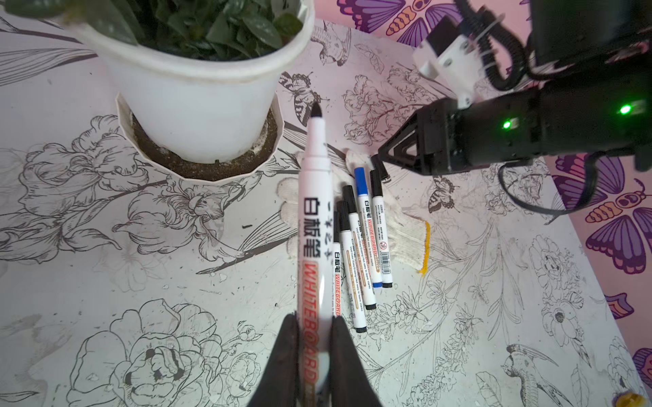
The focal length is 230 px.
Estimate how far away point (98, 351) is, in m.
0.178
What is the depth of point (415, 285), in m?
0.300
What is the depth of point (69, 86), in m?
0.225
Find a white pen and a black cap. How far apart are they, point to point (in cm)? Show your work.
White pen: pixel (315, 177), depth ~ 7.9 cm
Black cap: pixel (377, 187), depth ~ 29.3 cm
Gap across the image ~ 8.0 cm
Depth gap = 29.3 - 7.9 = 21.4 cm
Straight-line distance = sqrt(gap across the image**2 + depth gap**2) = sqrt(8.0**2 + 21.4**2) = 22.8 cm
